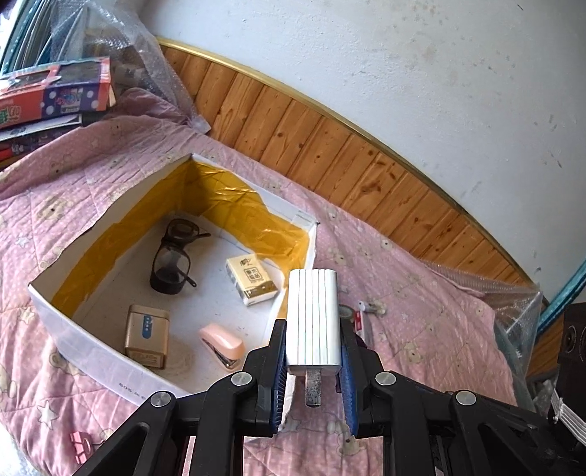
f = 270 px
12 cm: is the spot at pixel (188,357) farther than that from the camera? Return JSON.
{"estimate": true}
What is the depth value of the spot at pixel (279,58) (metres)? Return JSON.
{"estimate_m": 0.59}
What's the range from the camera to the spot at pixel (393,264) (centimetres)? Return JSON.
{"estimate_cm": 69}
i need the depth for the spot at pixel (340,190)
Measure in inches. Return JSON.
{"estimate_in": 29}
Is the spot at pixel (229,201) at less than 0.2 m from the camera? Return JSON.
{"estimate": false}
